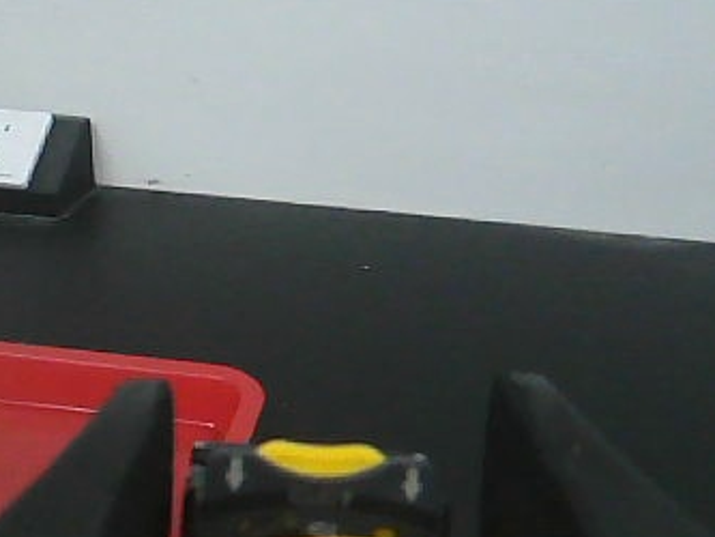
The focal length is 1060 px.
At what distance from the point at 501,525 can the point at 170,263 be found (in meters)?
0.774

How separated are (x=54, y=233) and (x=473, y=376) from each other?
1.313 ft

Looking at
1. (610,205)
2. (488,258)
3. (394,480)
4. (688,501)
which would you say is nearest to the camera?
(394,480)

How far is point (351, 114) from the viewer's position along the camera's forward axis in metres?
0.967

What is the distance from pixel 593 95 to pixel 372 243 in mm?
234

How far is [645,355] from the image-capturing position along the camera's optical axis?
2.539 feet

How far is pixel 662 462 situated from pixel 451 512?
603 millimetres

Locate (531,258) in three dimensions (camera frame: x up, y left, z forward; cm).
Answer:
(0.8, -15.0, 91.8)

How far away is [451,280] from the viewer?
0.871 meters

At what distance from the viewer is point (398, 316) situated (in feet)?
2.652

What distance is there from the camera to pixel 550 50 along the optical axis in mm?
917

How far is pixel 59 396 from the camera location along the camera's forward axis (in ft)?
2.190

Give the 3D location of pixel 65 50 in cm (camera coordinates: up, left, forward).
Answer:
(20.3, 27.2, 97.5)

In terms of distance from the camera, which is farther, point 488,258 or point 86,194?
point 86,194

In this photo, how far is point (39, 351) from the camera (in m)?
0.675

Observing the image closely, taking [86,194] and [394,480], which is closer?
[394,480]

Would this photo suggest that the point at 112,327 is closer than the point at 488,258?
Yes

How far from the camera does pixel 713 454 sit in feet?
2.190

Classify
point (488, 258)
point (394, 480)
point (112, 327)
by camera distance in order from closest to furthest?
point (394, 480) < point (112, 327) < point (488, 258)

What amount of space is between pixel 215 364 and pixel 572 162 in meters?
0.404

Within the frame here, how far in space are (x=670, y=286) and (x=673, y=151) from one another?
0.448 ft

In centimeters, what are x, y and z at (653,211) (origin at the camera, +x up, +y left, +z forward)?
(5.2, -26.9, 97.1)

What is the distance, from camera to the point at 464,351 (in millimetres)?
766
